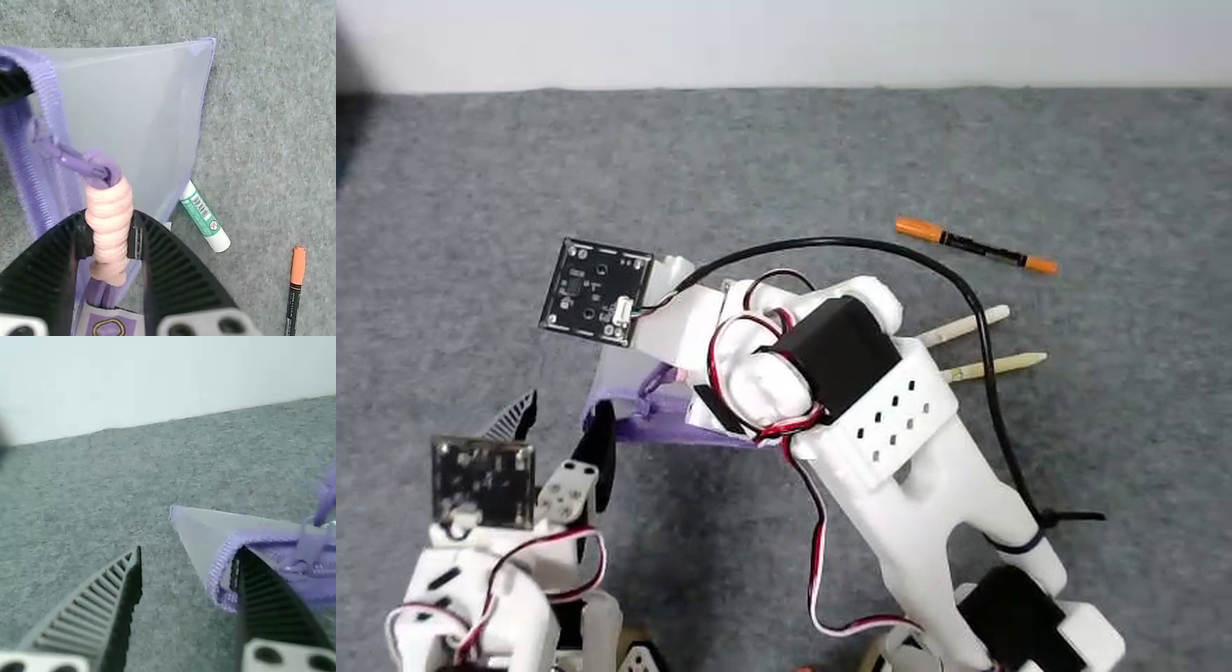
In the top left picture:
Tell me the width of the green label at (x=204, y=218) in the real world.
About 1.9 centimeters.

From the image, estimate how long the green label at (x=204, y=218) really is.
About 4.6 centimeters.

Which lies at the greater depth: the green label at (x=204, y=218) or the pink coiled charm at (x=108, y=203)?
The green label.

